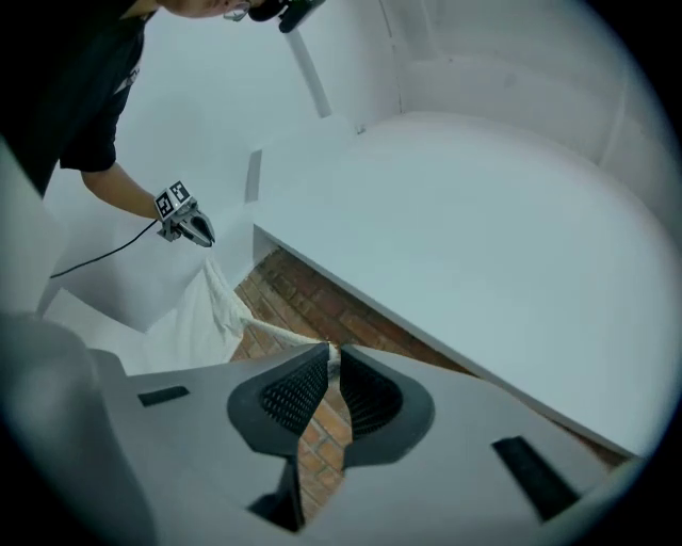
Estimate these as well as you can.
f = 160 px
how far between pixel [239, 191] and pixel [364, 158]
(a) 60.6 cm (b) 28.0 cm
a

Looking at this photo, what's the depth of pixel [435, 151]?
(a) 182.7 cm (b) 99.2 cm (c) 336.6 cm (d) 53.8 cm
d

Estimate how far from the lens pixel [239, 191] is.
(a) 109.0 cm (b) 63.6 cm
b

